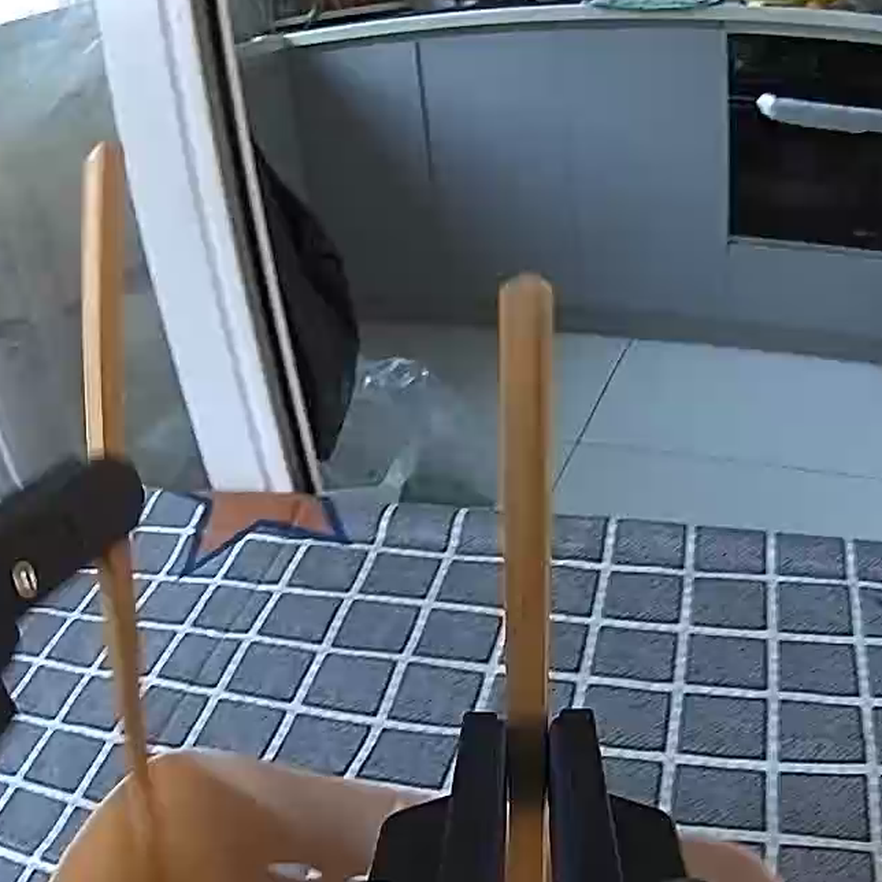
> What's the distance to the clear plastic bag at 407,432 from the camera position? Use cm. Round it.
97 cm
